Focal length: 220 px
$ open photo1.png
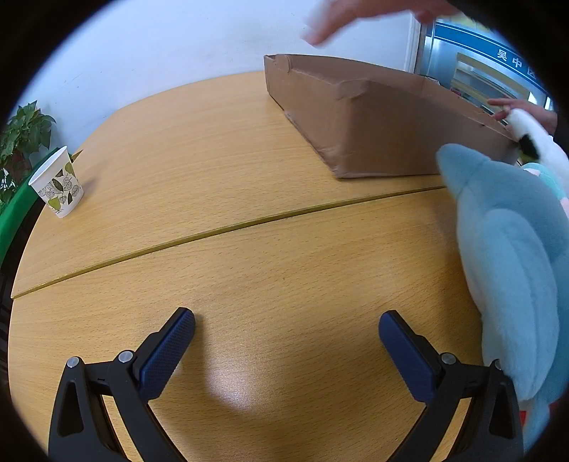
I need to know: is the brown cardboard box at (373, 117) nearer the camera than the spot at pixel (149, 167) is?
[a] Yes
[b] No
a
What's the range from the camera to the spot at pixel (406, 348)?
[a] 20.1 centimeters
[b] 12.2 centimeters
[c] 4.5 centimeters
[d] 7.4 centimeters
d
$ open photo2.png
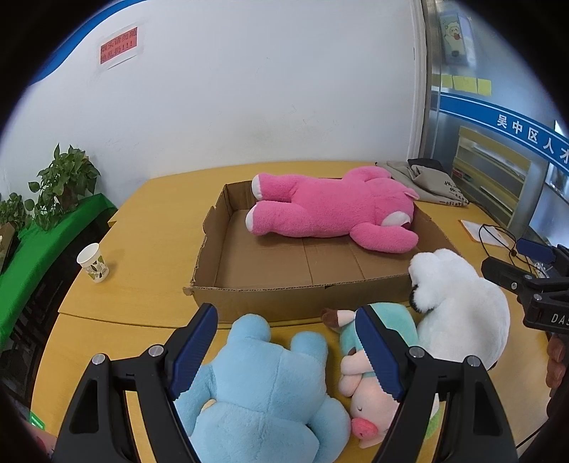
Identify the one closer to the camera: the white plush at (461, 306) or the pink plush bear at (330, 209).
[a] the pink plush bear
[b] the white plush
b
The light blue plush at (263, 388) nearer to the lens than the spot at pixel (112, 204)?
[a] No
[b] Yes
b
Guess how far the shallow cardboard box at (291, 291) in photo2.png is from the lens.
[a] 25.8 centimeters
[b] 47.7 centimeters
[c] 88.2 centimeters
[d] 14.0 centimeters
a
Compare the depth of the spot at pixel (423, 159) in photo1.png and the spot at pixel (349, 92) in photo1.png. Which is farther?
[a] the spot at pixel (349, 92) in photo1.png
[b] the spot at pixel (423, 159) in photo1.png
b
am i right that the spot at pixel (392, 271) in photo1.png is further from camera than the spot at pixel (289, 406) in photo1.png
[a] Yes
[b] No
a
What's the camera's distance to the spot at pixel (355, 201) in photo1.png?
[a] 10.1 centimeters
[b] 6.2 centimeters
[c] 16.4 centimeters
c
